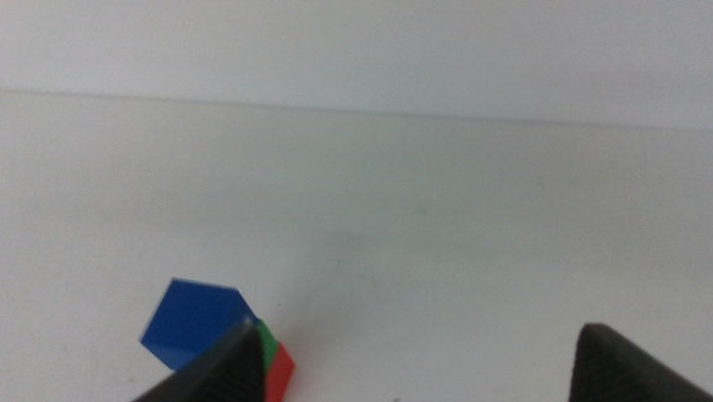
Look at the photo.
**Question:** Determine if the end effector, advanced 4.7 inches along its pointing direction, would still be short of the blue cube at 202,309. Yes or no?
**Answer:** Yes.

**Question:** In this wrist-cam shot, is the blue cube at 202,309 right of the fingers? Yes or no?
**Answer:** No.

